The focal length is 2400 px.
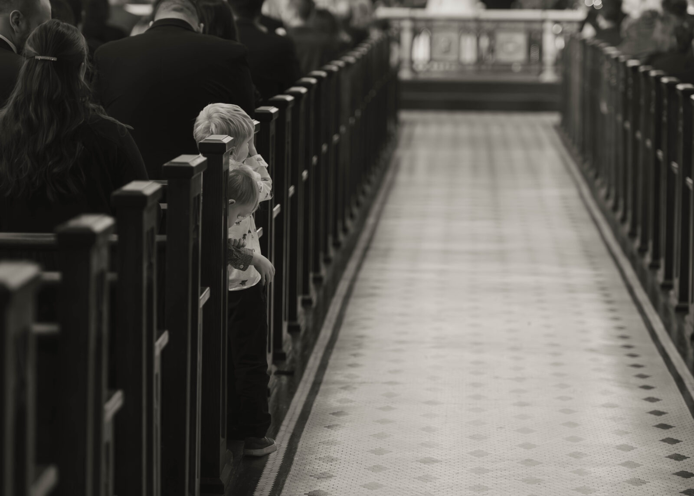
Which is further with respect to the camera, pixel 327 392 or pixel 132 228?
pixel 327 392

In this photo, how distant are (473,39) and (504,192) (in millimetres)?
17915

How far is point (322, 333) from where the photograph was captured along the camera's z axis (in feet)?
40.2

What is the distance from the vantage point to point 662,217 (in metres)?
15.4

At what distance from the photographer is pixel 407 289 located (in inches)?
572

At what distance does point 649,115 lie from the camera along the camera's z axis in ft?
54.3

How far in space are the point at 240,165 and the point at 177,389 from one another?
4.28 feet

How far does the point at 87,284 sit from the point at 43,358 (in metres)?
0.54

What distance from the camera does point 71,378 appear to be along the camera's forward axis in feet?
14.6

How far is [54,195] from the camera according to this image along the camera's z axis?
6.05 m

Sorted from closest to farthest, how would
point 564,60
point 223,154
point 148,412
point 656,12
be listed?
point 148,412 → point 223,154 → point 656,12 → point 564,60

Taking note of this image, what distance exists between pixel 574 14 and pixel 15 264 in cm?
3768

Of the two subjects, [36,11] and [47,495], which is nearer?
[47,495]

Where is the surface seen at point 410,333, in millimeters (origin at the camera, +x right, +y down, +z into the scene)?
(327, 443, 12353)

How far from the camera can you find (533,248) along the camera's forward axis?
679 inches

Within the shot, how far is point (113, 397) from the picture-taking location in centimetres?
522

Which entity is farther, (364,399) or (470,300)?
(470,300)

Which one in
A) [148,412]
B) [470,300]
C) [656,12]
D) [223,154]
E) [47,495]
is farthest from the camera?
[656,12]

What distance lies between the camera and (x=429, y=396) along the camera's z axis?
10146 mm

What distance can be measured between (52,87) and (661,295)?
852 cm

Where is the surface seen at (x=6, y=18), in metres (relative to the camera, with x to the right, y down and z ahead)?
(-1.16, -0.78, 8.13)

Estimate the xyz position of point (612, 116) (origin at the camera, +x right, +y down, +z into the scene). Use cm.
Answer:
(233, -115, 2105)

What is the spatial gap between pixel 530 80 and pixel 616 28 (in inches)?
466
